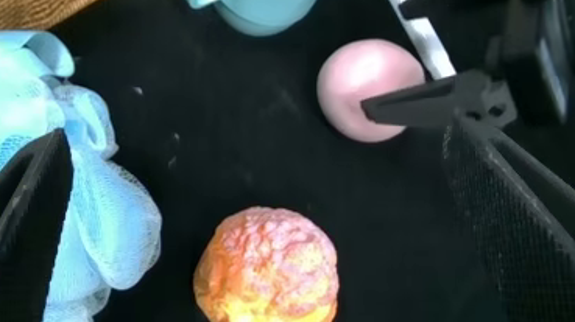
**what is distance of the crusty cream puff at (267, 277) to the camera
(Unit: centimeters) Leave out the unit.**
23.9

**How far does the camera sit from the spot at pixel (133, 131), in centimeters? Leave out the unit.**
29.0

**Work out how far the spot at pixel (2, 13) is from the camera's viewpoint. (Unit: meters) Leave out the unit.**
0.247

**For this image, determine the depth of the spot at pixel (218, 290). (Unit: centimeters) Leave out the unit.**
24.9

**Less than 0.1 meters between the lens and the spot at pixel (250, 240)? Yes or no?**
no

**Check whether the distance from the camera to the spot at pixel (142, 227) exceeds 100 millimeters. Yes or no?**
yes

